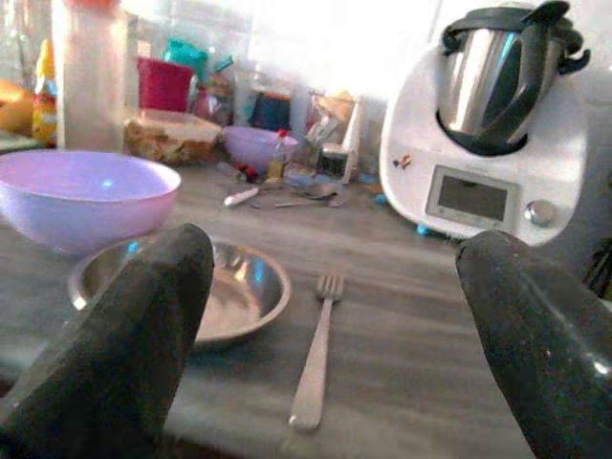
From the camera's viewpoint, the closer of the spot at pixel column 203, row 172 and the spot at pixel column 185, row 63 is the spot at pixel column 203, row 172.
From the camera's viewpoint, the closer of the spot at pixel column 134, row 110 and the spot at pixel column 285, row 93 is the spot at pixel column 134, row 110.
From the camera's viewpoint, the closer of the spot at pixel column 51, row 49 and the spot at pixel column 269, row 269 is the spot at pixel column 269, row 269.
The z-distance from the camera to the spot at pixel column 291, row 18 is 31.5 in.
Straight-line distance, the spot at pixel column 291, row 18 to the spot at pixel column 269, row 269: 26.5 in.
The spot at pixel column 51, row 49 lies at a distance from the spot at pixel column 285, row 93 of about 16.6 in.
The distance of the spot at pixel column 134, row 110 from the spot at pixel column 203, row 172 is about 5.4 in.
